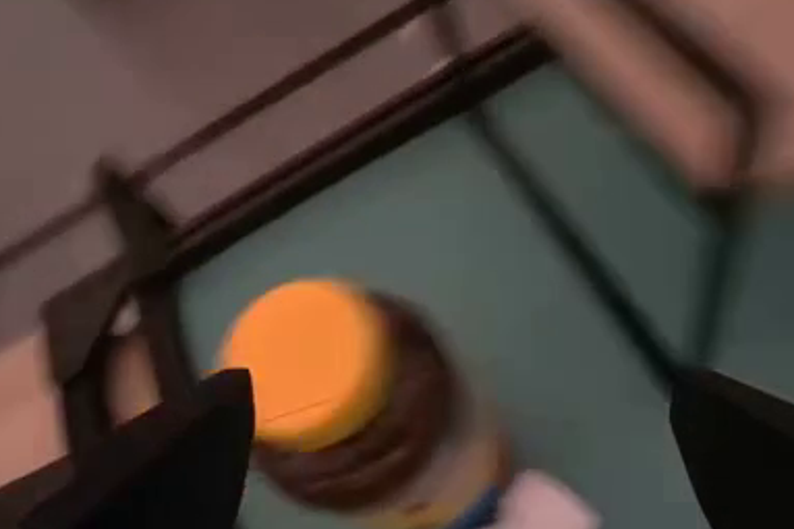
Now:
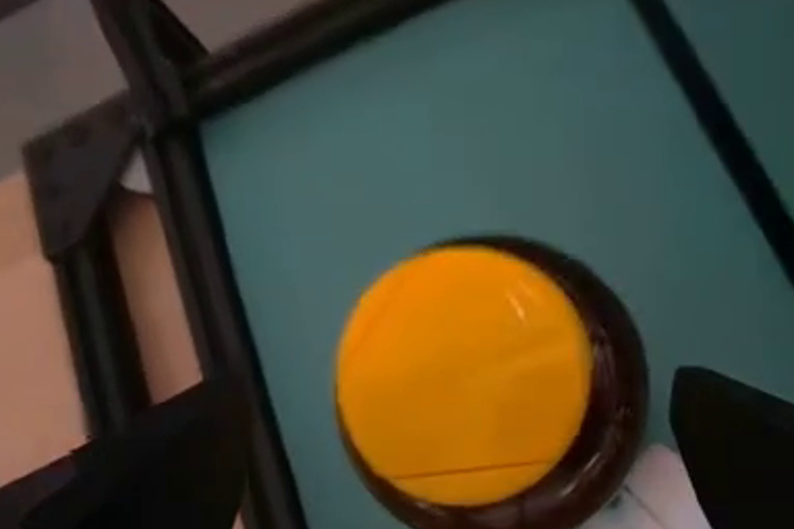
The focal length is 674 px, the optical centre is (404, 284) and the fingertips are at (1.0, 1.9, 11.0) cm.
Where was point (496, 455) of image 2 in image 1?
[323, 402]
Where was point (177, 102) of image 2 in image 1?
[156, 262]
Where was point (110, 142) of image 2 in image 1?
[104, 297]
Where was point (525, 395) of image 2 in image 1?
[341, 360]
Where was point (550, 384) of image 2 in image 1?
[356, 354]
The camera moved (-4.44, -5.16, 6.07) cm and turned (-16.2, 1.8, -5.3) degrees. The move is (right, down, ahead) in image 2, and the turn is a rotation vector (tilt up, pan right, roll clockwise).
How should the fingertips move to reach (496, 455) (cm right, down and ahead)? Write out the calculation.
In image 1: (323, 402)
Lens distortion: small
With the camera's turn undone = (323, 402) rotated by (16.2, -1.8, 5.3) degrees = (300, 201)
Disparity in y = 201 − 455 = -254 px
Pixels from centre = 201 − 284 = -83 px
Depth = (focal length × move down − pixels from centre × move ahead) ÷ disparity = (674 × (-5.16) − (-83) × 6.07) ÷ (-254) = (-3477.84 − (-503.81)) ÷ (-254) = -2974.03 ÷ (-254) = 11.7 cm
Right of the camera = (x − centre x) × depth ÷ focal length = (496 − 404) × 11.7 ÷ 674 = 1.6 cm
Down from the camera = (y − centre y) × depth ÷ focal length = (455 − 284) × 11.7 ÷ 674 = 3.0 cm
From the fingertips = (right, down, depth) − fingertips = (1.6, 3.0, 11.7) − (1.0, 1.9, 11.0) = (0.6, 1.1, 0.7) cm
Is that point where the fingertips would close? maybe
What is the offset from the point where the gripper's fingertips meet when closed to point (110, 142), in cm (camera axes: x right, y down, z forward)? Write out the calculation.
In image 1: (104, 297)
Lens distortion: small
With the camera's turn undone = (104, 297) rotated by (16.2, -1.8, 5.3) degrees = (74, 70)
Disparity in y = 70 − 142 = -72 px
Pixels from centre = 70 − 284 = -214 px
Depth = (focal length × move down − pixels from centre × move ahead) ÷ disparity = (674 × (-5.16) − (-214) × 6.07) ÷ (-72) = (-3477.84 − (-1298.98)) ÷ (-72) = -2178.86 ÷ (-72) = 30.3 cm
Right of the camera = (x − centre x) × depth ÷ focal length = (110 − 404) × 30.3 ÷ 674 = -13.2 cm
Down from the camera = (y − centre y) × depth ÷ focal length = (142 − 284) × 30.3 ÷ 674 = -6.4 cm
From the fingertips = (right, down, depth) − fingertips = (-13.2, -6.4, 30.3) − (1.0, 1.9, 11.0) = (-14.2, -8.3, 19.3) cm
Is that point where the fingertips would close? no
